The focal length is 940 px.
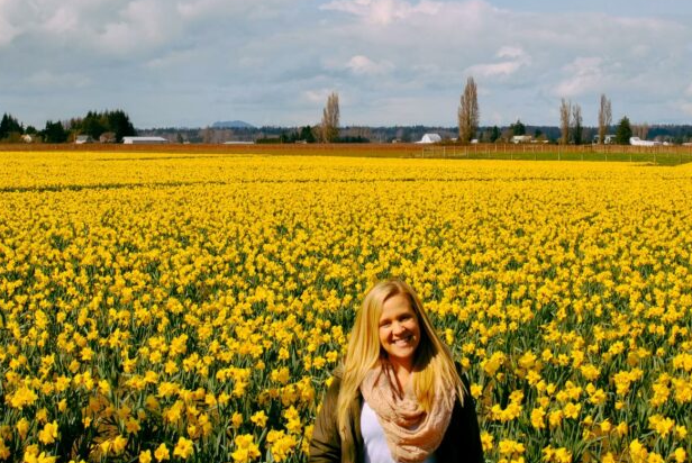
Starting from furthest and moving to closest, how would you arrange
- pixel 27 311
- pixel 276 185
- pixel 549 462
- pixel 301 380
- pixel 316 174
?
pixel 316 174 → pixel 276 185 → pixel 27 311 → pixel 301 380 → pixel 549 462

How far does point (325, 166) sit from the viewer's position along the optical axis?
51435mm

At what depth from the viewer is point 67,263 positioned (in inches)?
590

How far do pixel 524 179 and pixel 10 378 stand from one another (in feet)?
114

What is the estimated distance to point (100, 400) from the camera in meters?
7.73

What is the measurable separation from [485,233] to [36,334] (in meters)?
11.6

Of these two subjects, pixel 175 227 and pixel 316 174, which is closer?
pixel 175 227

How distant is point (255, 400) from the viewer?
310 inches

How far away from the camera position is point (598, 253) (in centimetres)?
1563

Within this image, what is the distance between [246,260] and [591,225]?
9189mm

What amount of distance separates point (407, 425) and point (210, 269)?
11.3 metres

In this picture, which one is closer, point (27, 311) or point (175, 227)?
point (27, 311)

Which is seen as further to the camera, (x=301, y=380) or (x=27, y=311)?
(x=27, y=311)

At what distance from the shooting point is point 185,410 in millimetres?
7301

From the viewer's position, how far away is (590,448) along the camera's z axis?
23.7 ft

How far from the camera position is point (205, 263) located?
14.6 meters

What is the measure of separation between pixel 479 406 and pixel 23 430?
374cm

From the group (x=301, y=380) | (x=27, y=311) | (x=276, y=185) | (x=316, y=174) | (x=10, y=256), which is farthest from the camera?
(x=316, y=174)

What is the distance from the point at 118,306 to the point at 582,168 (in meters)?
42.4

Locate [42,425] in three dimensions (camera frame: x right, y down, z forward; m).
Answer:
(-2.35, 1.50, 7.37)

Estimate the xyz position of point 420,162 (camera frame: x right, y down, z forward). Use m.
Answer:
(4.89, -4.52, 61.27)

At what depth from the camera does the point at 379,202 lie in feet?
87.5

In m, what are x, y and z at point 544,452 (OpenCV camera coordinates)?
(1.32, 1.46, 6.22)
